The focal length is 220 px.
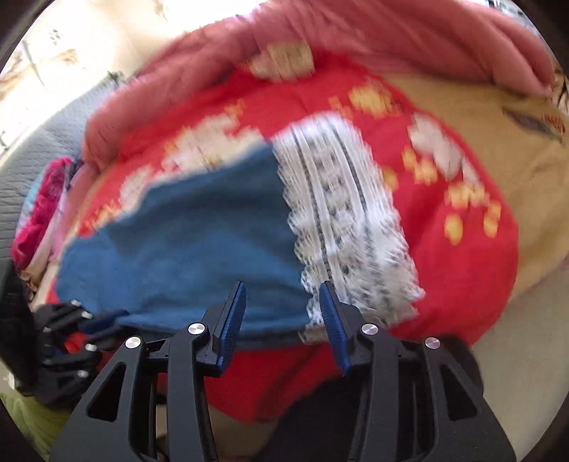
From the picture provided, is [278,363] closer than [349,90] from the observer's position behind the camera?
Yes

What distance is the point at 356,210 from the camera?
13.2 cm

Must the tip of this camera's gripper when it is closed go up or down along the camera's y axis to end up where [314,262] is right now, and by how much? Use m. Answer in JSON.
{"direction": "up", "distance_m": 0.019}

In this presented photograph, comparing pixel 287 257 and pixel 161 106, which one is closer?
pixel 287 257

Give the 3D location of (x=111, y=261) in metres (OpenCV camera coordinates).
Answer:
(-0.217, 0.035, 0.213)

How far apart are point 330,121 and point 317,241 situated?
0.329 feet

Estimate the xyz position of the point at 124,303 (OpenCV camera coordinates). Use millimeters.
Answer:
(-160, 70, 169)

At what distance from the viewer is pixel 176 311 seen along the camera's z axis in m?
0.149

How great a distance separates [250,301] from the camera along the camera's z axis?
13.5 centimetres

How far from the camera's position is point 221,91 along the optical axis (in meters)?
0.472

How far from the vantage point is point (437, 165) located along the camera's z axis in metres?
0.145

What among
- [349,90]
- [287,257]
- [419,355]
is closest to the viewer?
[419,355]

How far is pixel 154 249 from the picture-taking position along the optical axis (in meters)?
0.194

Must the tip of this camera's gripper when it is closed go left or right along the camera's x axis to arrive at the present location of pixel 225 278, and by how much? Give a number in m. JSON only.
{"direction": "left", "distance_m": 0.042}

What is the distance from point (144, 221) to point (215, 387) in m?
0.188

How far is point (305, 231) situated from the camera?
0.143 metres

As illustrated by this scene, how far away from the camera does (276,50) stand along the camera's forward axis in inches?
13.60

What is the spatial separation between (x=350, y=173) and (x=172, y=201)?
16.9cm

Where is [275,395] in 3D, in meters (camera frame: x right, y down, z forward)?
(-0.005, 0.110, 0.119)

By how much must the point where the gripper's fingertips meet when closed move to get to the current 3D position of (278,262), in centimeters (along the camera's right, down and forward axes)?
(-0.3, -1.8, 1.4)

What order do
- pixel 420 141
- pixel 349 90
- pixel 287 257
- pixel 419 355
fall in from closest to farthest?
pixel 419 355
pixel 287 257
pixel 420 141
pixel 349 90

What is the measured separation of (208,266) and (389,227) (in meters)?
0.132

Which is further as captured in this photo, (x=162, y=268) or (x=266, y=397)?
(x=162, y=268)

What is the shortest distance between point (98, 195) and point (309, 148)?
2.142 feet

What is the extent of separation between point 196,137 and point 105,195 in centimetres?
32.1

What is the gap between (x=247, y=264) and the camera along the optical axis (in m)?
0.152

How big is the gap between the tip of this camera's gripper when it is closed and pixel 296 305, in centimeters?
1.0
